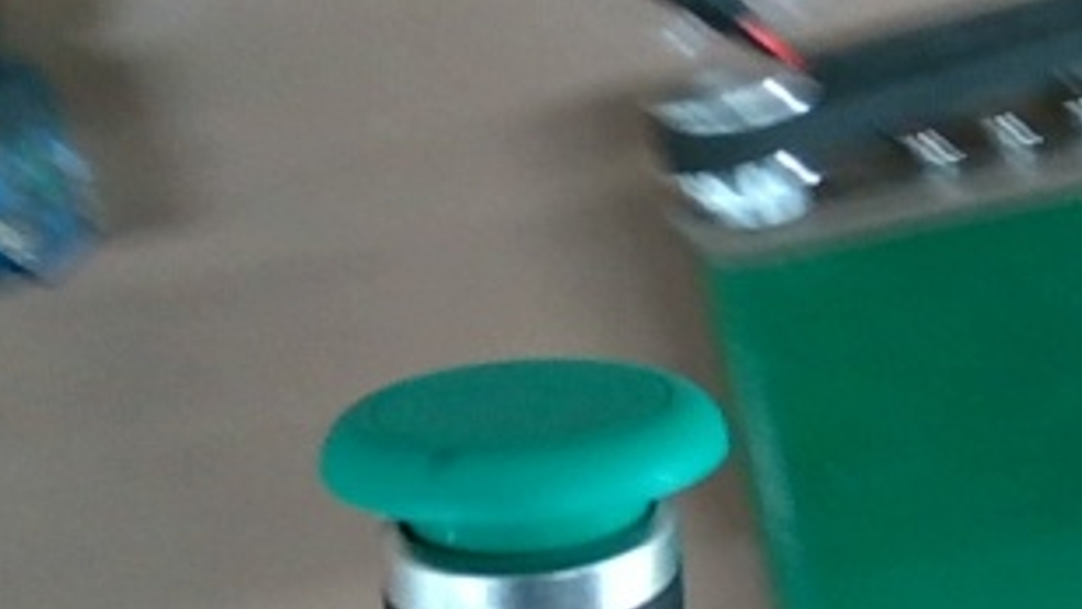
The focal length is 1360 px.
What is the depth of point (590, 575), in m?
0.12
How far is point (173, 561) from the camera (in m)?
0.33
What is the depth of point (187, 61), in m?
0.28
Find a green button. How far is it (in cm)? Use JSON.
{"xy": [516, 456], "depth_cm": 12.5}
